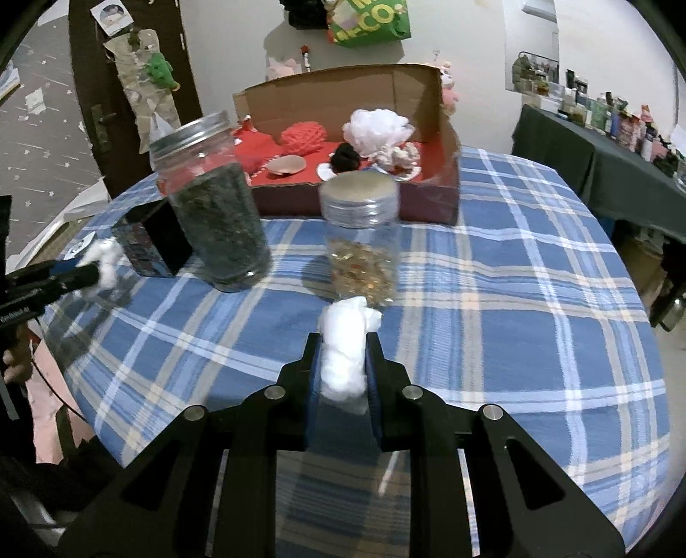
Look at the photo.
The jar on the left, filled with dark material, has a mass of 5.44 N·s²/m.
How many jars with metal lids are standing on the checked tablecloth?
Two
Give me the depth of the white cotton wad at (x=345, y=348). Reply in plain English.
0.106 meters.
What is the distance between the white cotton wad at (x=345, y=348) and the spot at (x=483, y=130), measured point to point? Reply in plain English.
~1.348 meters
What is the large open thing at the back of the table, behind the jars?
A cardboard box
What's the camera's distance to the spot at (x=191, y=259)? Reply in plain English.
Around 0.235 meters.
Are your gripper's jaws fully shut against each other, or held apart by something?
Held apart by something
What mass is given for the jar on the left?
5.44 N·s²/m
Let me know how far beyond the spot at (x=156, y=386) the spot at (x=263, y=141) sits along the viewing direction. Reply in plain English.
0.303 meters more distance.
